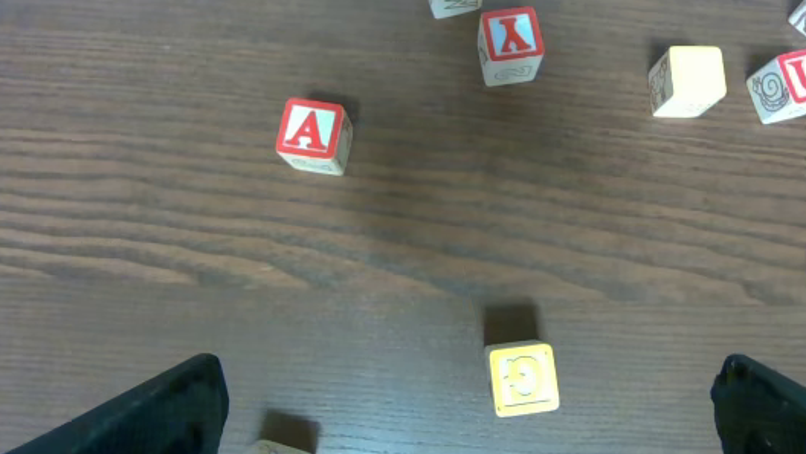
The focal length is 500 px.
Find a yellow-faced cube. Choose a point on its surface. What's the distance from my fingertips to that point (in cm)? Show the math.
Where the fingertips would meet: pixel (460, 383), depth ≈ 9.5 cm
Yellow-faced cube: pixel (518, 361), depth ≈ 23.3 cm
Forward = object depth - fingertip depth = 23.3 - 9.5 = 13.8 cm
Right of the fingertips ≈ 2.6 cm
Down from the fingertips ≈ 3.8 cm
Total distance = √(forward² + right² + down²) = √(13.8² + 2.6² + 3.8²) = 14.5 cm
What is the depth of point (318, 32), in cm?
29.4
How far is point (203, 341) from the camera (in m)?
0.256
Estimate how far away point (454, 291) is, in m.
0.268
